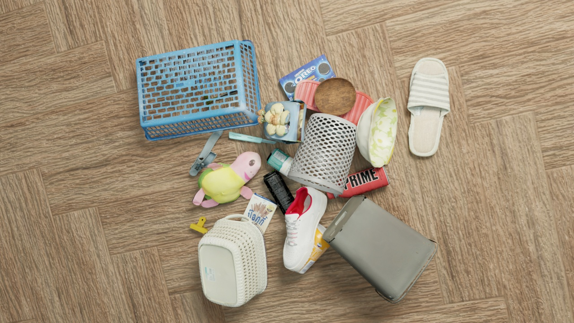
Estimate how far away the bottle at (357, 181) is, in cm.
117.4
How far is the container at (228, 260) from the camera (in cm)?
119.1
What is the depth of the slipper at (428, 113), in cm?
113.2
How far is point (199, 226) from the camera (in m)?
1.255
